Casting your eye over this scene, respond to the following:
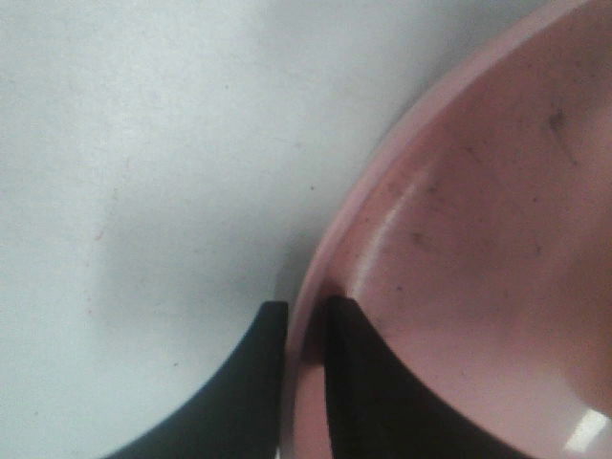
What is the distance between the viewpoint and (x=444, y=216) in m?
0.115

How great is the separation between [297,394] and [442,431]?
0.065 metres

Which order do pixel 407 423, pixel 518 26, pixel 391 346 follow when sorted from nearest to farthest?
pixel 407 423 < pixel 518 26 < pixel 391 346

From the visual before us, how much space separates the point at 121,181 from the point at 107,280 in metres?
0.026

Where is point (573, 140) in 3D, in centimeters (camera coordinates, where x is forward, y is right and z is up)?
(11.0, 6.1, 1.6)

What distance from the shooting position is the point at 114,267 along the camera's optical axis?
0.391 feet

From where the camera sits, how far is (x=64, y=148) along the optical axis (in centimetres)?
10.9

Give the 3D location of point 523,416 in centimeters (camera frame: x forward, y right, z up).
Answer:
(13.6, 6.1, -5.8)

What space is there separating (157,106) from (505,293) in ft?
0.317

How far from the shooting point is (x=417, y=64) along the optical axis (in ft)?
0.352

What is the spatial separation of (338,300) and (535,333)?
0.183 feet

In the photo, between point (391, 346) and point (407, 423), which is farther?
point (391, 346)

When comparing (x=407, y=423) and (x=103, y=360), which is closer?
(x=407, y=423)

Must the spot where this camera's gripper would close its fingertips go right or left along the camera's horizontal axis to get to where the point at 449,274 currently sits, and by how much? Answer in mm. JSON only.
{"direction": "right", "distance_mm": 36}

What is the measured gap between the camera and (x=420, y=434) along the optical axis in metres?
0.064

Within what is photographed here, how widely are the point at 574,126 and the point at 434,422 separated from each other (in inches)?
3.03

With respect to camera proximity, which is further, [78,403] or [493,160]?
[78,403]

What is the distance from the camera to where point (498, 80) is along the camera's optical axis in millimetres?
105

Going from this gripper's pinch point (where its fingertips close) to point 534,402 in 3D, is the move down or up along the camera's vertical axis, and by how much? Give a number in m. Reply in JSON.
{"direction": "down", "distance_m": 0.022}

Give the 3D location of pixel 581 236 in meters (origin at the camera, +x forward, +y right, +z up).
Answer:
(0.119, 0.068, -0.006)

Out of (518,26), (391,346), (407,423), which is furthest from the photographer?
(391,346)

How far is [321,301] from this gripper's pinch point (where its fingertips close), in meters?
0.010

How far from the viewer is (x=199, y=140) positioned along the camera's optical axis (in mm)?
110

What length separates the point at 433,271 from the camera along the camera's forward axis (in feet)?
0.394

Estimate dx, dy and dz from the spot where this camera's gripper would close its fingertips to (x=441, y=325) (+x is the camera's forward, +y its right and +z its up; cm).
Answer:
(0.5, 3.5, 0.1)

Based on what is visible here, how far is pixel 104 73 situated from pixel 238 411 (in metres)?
0.076

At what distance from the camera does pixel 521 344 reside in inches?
5.07
